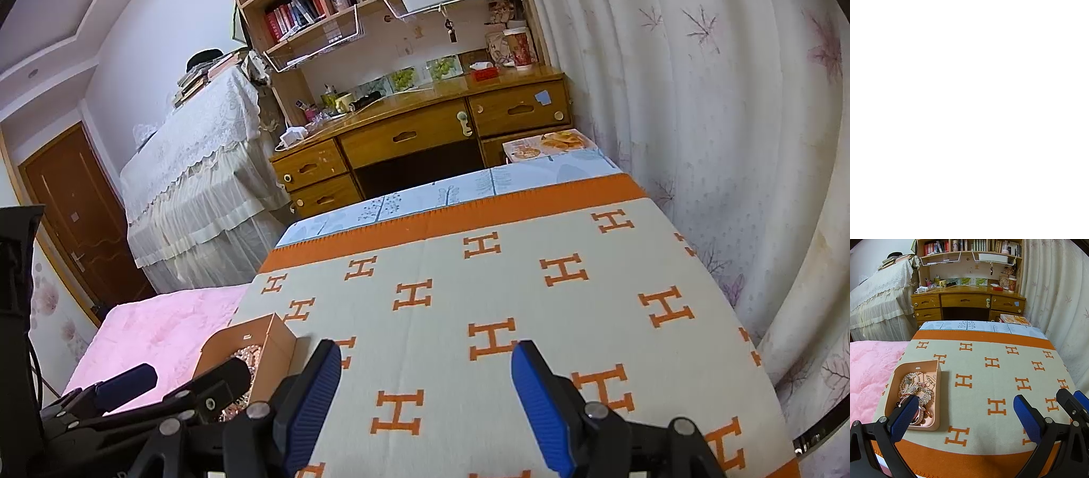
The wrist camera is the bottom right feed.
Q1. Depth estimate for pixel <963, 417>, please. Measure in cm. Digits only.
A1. 23.4

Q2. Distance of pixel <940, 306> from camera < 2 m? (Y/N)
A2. Y

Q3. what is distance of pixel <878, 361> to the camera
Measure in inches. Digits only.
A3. 20.8

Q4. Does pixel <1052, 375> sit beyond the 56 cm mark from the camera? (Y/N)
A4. N

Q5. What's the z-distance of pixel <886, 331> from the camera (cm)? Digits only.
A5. 117.1

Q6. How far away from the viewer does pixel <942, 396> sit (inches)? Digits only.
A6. 10.6

